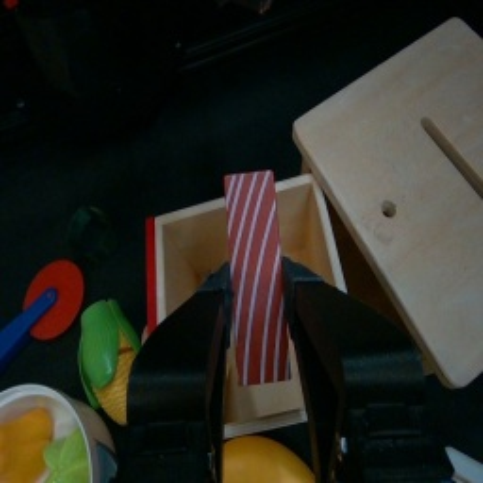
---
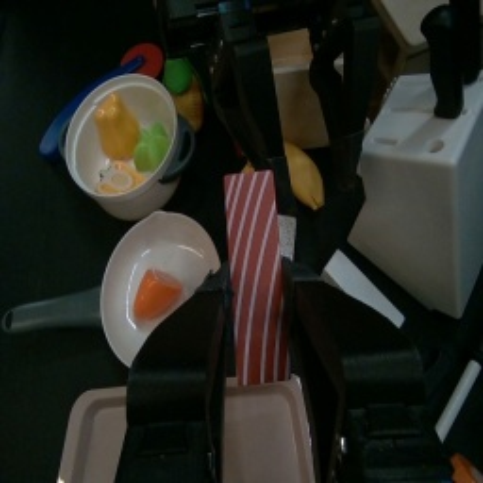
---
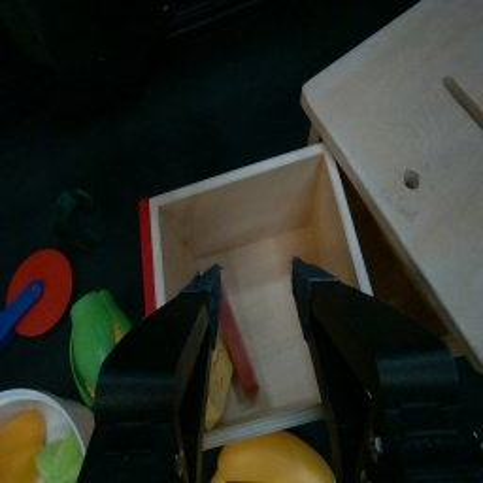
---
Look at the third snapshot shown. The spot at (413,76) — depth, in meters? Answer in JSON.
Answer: {"estimate_m": 0.180}
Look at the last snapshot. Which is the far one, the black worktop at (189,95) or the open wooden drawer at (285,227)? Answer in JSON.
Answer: {"estimate": "black worktop"}
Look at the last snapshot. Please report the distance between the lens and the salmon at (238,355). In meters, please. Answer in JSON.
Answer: {"estimate_m": 0.226}
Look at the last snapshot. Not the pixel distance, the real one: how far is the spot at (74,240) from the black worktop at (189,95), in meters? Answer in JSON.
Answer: {"estimate_m": 0.169}
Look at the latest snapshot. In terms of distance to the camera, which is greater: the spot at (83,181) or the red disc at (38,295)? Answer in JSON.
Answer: {"estimate": "spot at (83,181)"}
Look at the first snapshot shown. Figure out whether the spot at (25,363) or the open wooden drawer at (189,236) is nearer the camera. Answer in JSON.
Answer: {"estimate": "open wooden drawer at (189,236)"}
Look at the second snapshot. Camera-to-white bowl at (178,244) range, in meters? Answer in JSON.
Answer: {"estimate_m": 0.299}
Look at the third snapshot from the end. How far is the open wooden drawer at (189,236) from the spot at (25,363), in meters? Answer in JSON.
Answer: {"estimate_m": 0.188}
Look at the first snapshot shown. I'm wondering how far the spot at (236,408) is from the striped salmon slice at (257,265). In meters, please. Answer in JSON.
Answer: {"estimate_m": 0.142}
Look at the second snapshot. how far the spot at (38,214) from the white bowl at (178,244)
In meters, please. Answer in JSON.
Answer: {"estimate_m": 0.178}
